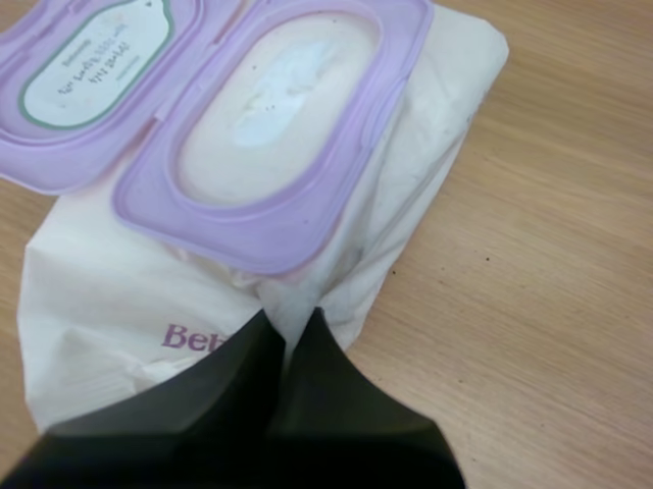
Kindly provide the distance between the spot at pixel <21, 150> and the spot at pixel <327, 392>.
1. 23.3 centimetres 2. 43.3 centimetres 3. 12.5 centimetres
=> 3
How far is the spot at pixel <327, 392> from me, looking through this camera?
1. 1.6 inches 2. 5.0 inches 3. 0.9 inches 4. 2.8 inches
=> 4
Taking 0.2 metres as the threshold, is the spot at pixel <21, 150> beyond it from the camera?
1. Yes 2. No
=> 2
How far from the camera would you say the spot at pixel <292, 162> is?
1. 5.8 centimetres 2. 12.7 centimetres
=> 2
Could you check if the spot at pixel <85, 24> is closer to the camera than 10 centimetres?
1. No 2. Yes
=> 1
